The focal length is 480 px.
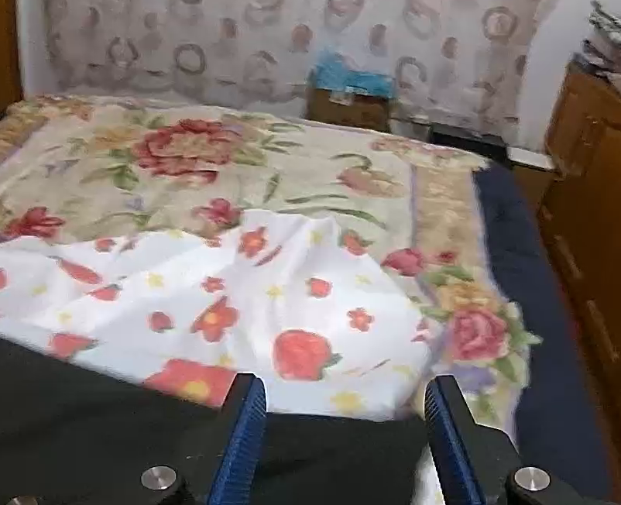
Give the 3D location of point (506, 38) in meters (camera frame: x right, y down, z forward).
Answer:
(0.767, -0.868, 1.708)

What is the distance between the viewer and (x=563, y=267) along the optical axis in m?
1.682

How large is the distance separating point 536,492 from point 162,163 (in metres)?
1.172

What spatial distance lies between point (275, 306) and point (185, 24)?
5.345ft

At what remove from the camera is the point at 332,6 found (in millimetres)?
1749

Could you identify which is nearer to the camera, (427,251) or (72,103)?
(427,251)

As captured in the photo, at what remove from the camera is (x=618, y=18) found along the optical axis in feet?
4.678

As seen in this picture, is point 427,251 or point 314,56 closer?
point 427,251

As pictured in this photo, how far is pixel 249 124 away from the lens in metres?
1.350

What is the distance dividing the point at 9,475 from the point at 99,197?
31.63 inches

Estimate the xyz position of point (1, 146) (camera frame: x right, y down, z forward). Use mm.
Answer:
(-854, -297, 1122)

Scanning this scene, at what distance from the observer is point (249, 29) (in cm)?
183.4

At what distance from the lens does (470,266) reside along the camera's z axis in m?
0.953

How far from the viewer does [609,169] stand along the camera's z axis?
4.625ft

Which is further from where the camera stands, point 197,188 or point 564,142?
point 564,142

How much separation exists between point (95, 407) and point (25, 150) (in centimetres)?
104.8

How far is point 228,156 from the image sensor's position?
1.189 metres

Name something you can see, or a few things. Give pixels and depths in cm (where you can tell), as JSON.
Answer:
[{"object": "floral blanket", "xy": [163, 158], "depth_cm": 115.4}, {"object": "white sheet", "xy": [210, 297]}]
